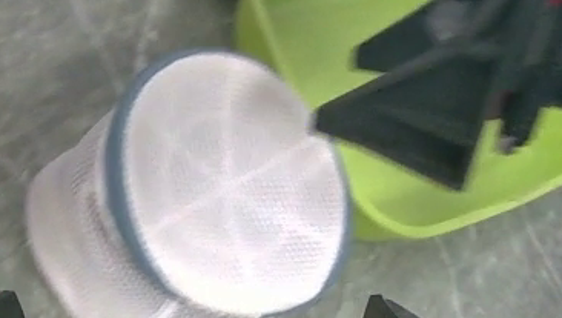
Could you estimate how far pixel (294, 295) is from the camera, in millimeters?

366

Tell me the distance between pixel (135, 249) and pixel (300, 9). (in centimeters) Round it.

38

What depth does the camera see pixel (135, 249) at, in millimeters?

321

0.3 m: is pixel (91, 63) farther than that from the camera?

Yes.

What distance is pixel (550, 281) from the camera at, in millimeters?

661

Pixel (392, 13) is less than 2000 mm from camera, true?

Yes.

